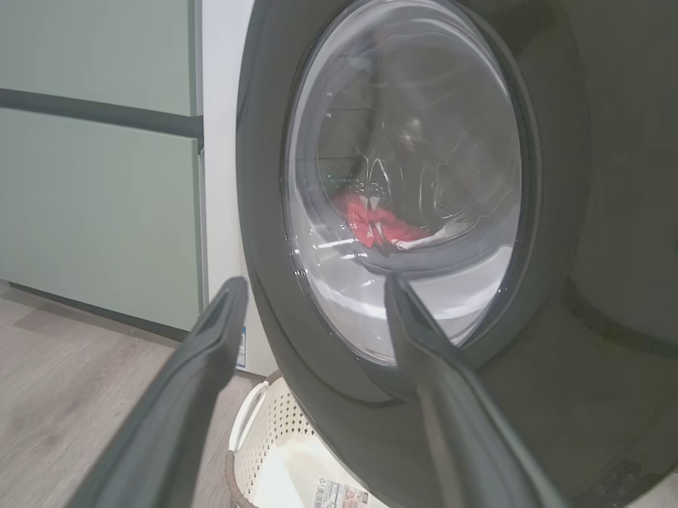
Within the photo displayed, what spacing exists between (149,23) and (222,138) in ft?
0.563

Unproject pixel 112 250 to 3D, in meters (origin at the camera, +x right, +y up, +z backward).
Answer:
(-0.428, 0.007, -0.637)

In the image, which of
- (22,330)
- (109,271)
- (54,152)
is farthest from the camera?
(22,330)

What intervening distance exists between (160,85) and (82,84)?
0.139m

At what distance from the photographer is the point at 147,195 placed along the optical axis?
570mm

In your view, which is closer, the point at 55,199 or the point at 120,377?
the point at 55,199

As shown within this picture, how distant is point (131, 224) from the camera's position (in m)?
0.603

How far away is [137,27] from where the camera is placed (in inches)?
18.01

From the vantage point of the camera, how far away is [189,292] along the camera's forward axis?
0.648 m

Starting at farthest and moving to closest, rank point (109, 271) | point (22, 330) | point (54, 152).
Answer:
1. point (22, 330)
2. point (109, 271)
3. point (54, 152)

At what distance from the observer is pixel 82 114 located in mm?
538

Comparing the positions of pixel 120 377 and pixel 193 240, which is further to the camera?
pixel 120 377

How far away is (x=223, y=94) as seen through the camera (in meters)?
0.464

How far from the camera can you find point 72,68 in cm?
50.3

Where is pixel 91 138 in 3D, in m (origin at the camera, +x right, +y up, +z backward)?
(-0.401, 0.188, -0.547)

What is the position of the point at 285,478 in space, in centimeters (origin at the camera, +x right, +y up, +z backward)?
(-8.8, -37.2, -55.3)

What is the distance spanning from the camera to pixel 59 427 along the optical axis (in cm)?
56.7

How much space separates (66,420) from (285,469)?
0.406 m

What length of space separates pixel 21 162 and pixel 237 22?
1.617 ft

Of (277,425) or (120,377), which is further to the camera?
(120,377)

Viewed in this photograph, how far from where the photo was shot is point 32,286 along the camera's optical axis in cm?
73.0

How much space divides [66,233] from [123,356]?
0.286 m

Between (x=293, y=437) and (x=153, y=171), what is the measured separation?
20.29 inches
